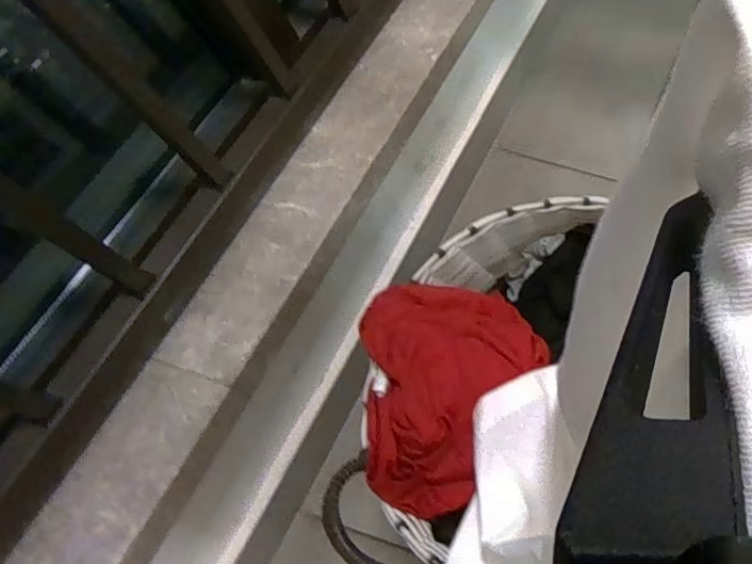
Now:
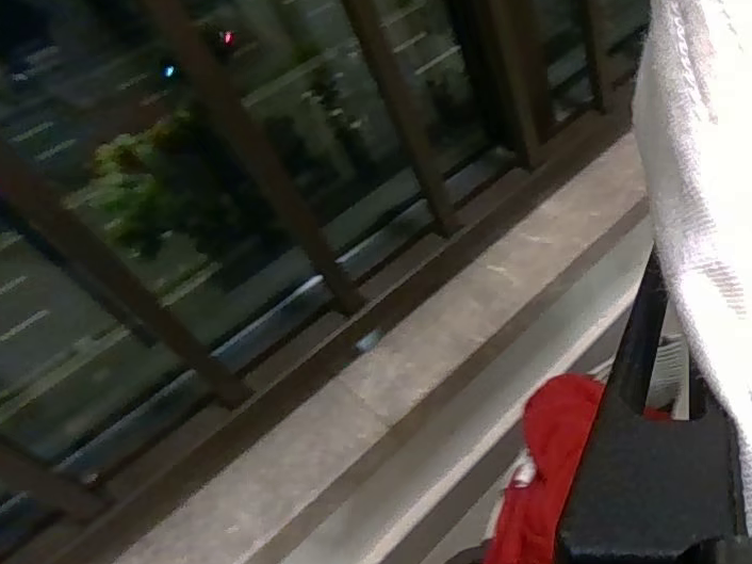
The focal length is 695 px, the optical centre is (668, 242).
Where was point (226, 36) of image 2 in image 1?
out of view
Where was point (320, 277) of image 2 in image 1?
[87, 266]
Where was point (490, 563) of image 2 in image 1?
[373, 466]
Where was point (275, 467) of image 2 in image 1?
[120, 460]
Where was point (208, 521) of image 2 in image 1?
[67, 532]
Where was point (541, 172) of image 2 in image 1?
[300, 96]
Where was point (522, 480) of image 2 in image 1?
[379, 390]
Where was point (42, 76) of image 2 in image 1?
out of view
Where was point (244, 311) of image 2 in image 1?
[13, 325]
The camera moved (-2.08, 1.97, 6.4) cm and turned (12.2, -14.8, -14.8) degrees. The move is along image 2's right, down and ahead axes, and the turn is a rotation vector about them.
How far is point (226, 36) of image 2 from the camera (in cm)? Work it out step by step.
Same point in image 1: out of view, so can't triangulate
Estimated depth ≈ 54.6 cm
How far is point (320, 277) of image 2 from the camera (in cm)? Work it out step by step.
Same point in image 1: (87, 266)
Lens distortion: too large to triangulate
Estimated depth ≈ 69.9 cm
